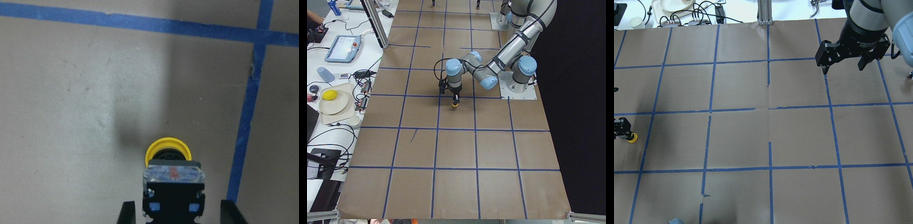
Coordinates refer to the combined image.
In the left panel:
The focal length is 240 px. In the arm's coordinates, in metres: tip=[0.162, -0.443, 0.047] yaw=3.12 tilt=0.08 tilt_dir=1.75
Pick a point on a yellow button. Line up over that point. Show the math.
Yellow button: at (167, 152)
Spot straight below the gripper: (177, 213)
Gap right in the image ≈ -0.004 m
Gap up in the image ≈ 0.032 m
Image right, in the arm's axes = (cos(yaw), sin(yaw)) = (cos(3.12), sin(3.12)) = (-1.000, 0.022)
Image up, in the arm's axes = (-sin(yaw), cos(yaw)) = (-0.022, -1.000)
Move = gap right × image right + gap up × image up = -0.004 × (-1.000, 0.022) + 0.032 × (-0.022, -1.000) = (0.003, -0.032) m
Target = tip + move = (0.162, -0.443) + (0.003, -0.032) = (0.165, -0.475) m
Distance to move = √(0.003² + (-0.032)²) = 0.032 m
Lined up before the move (within 0.02 m)? 0.032 ≥ 0.02, so no
